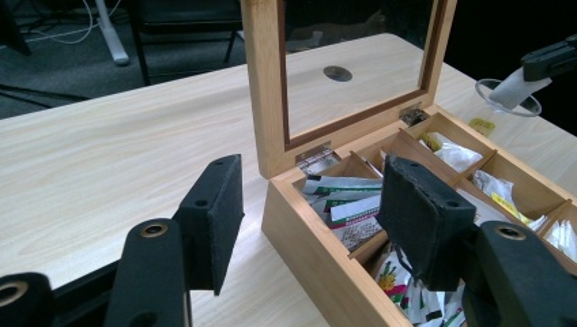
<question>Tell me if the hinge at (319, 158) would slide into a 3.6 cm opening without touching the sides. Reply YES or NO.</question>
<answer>YES.</answer>
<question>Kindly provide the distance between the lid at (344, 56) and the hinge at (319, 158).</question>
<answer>~8.4 cm.</answer>
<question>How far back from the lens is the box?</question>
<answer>~27.4 cm.</answer>
